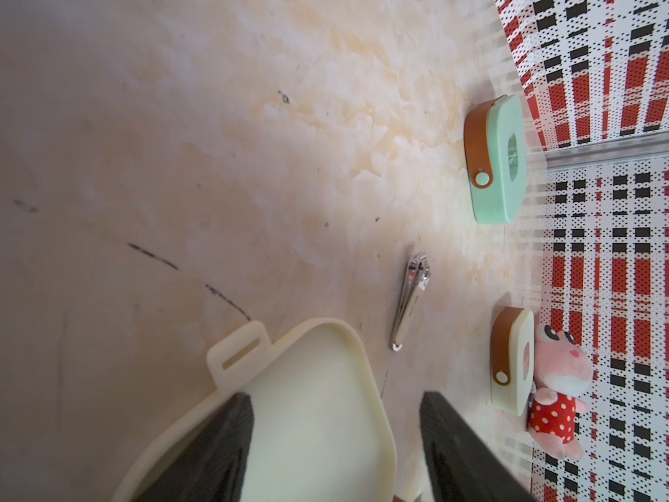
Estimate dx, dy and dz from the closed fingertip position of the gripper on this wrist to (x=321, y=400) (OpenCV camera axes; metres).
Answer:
(-0.006, 0.013, 0.030)

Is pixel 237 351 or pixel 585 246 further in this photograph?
pixel 585 246

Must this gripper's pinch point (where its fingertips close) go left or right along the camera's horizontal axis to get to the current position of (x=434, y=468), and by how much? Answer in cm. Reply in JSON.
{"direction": "right", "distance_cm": 3.0}

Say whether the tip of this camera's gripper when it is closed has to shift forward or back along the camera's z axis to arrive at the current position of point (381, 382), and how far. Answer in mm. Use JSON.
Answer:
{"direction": "forward", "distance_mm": 70}

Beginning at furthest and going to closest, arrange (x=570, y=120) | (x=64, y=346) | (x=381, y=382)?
(x=570, y=120) → (x=381, y=382) → (x=64, y=346)

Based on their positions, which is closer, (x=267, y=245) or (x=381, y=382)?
(x=267, y=245)

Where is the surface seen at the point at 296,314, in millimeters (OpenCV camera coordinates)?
(-16, 25, 117)

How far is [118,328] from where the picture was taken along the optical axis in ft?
0.24

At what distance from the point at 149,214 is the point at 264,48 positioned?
0.229 feet

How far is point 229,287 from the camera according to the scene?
96 millimetres

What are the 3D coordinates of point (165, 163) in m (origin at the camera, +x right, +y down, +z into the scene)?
(-0.048, -0.024, 0.081)

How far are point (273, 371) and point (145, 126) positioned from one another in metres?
0.09

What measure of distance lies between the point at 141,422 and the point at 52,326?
3.3cm

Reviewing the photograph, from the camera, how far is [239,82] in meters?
0.10

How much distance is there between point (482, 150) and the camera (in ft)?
0.80

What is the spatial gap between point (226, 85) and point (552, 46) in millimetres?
567

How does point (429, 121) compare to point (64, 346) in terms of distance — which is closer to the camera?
point (64, 346)

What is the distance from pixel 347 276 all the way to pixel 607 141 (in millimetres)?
787

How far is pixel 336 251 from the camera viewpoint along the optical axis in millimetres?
134

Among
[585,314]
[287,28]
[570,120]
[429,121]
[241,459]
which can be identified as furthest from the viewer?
[585,314]

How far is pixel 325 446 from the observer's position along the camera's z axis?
12.7 centimetres

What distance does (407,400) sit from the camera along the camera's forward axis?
18.8 centimetres

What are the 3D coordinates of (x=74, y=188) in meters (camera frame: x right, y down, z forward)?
(-0.062, -0.014, 0.067)

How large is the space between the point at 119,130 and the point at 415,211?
0.530 feet

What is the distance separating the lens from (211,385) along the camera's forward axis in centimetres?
9.2

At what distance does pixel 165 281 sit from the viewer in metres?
0.08

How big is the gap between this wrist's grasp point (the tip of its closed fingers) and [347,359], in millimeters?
43
